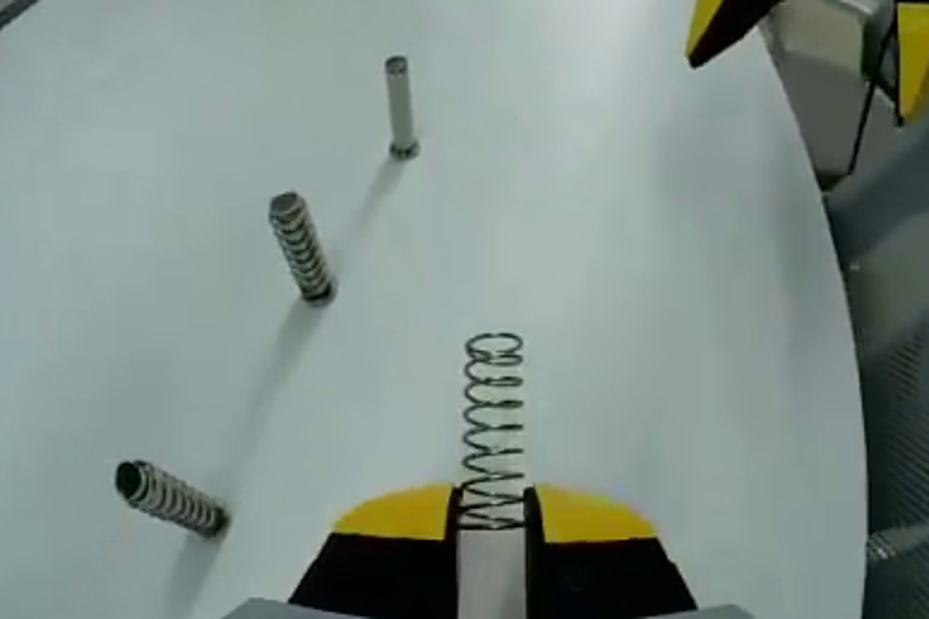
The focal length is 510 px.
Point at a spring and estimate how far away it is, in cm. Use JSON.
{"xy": [495, 353], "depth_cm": 20.1}
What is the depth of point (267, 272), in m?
0.221
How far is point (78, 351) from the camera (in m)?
0.185
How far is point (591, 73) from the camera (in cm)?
34.0
